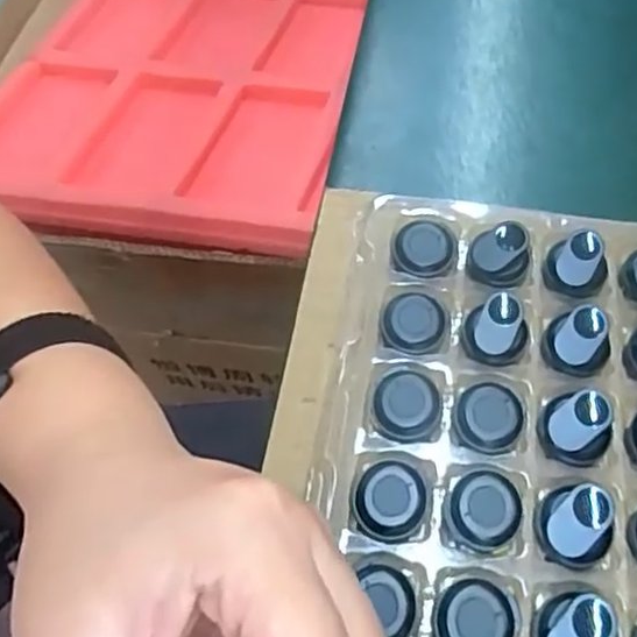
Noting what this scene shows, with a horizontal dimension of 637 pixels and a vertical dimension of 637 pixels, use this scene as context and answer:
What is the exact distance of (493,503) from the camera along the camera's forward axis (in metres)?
0.294

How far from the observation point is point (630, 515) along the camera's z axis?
29.3 cm

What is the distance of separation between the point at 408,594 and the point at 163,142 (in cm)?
49.5

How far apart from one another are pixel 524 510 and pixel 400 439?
2.21 inches

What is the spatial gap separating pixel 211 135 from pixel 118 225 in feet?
0.388

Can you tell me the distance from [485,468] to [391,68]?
0.236 meters

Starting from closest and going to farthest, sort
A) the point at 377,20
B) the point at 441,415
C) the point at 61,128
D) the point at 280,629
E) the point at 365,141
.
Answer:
the point at 280,629, the point at 441,415, the point at 365,141, the point at 377,20, the point at 61,128

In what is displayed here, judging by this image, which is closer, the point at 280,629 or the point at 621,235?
the point at 280,629

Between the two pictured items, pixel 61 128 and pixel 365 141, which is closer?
pixel 365 141

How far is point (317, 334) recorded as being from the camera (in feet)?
1.127

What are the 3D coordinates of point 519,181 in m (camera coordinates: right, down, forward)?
(0.107, -0.072, 0.365)

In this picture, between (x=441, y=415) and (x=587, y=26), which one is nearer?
(x=441, y=415)

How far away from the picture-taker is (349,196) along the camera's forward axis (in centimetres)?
36.8

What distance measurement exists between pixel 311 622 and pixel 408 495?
12.8 centimetres

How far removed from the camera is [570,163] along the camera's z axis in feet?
1.200

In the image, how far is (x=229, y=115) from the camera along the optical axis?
2.222 feet

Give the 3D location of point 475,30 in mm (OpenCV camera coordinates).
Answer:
(95, -175, 408)

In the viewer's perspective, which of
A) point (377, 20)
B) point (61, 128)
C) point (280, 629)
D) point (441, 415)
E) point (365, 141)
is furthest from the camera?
point (61, 128)

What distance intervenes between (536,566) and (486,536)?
0.070ft

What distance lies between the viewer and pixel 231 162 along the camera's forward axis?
0.636 meters

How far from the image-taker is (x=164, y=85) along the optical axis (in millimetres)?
704

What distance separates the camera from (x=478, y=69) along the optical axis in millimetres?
396

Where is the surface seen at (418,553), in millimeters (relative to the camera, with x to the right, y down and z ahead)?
(40, 87, 294)
